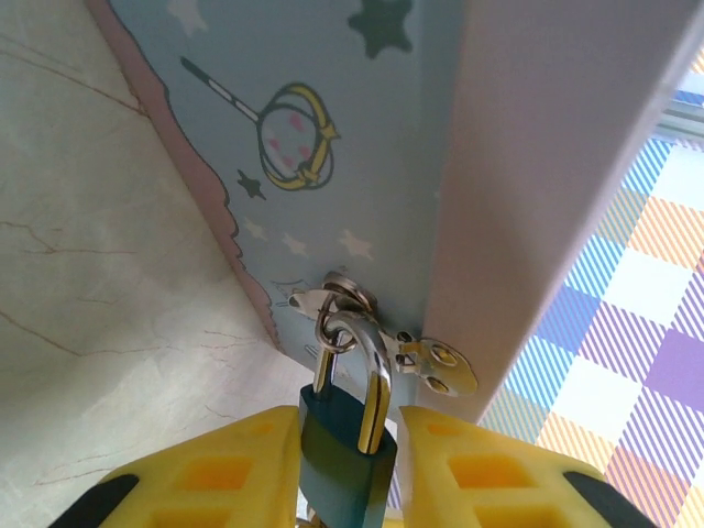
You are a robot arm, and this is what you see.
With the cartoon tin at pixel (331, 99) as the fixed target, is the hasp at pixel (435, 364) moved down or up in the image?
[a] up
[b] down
a
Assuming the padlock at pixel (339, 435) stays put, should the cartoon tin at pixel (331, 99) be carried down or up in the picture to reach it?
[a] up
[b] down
b
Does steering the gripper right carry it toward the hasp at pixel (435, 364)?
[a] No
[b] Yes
b
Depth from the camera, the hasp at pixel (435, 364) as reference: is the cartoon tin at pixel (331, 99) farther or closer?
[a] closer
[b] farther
a
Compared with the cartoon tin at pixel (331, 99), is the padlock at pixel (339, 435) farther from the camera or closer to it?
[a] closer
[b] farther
b
